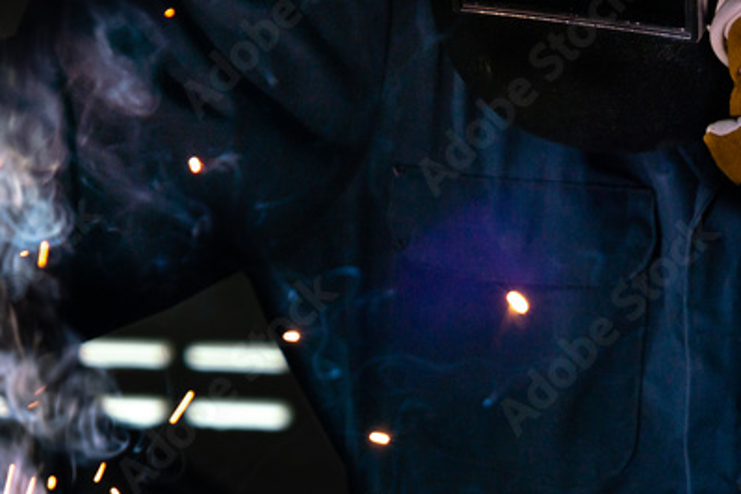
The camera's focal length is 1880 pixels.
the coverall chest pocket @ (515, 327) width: 0.132 metres
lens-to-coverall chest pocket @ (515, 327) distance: 0.987 metres
